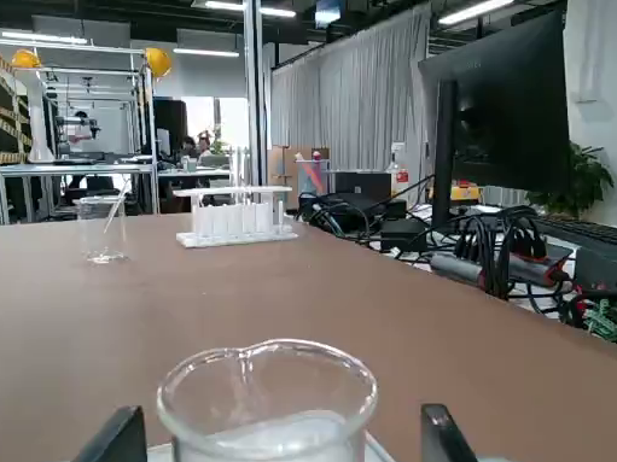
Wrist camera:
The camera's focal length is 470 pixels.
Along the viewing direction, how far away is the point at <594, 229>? Around 948 millimetres
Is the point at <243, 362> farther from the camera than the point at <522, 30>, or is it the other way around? The point at <522, 30>
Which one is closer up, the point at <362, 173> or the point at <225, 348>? The point at <225, 348>
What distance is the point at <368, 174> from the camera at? Around 1201 millimetres
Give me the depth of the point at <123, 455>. Around 122 millimetres
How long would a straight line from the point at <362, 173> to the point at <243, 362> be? Around 1043 millimetres
